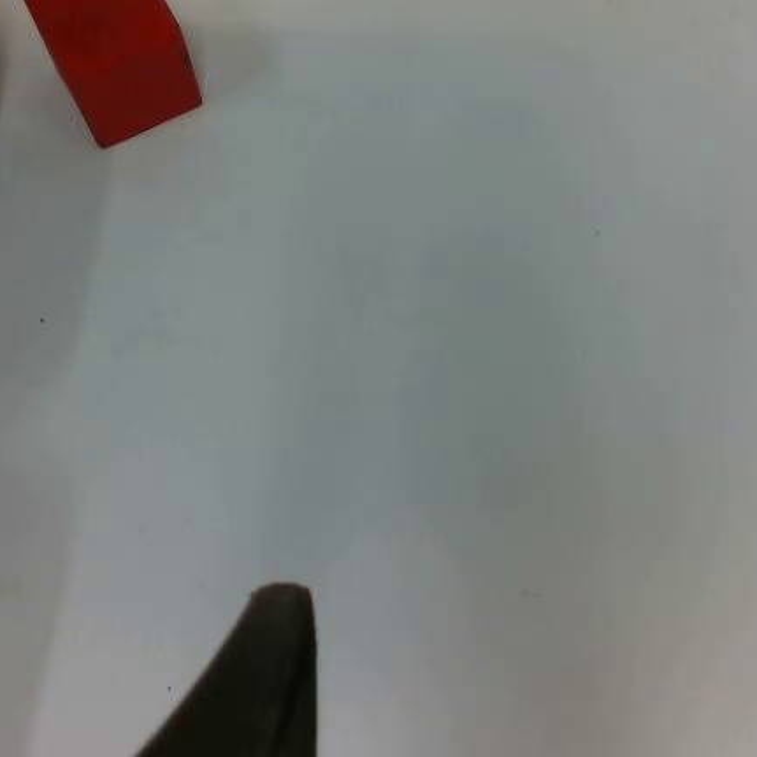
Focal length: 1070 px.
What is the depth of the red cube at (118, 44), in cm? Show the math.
Real size ≈ 4.9 cm
Endpoints: (61, 72), (175, 18)
Size in pixels = √((175 - 61)² + (72 - 18)²) = 126 px
Distance from the camera = focal length · real size / size in pixels = 1070 · 4.9 / 126 = 41.6 cm
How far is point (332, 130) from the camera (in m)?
0.458
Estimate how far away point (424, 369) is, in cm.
41.8
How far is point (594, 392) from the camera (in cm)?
41.4
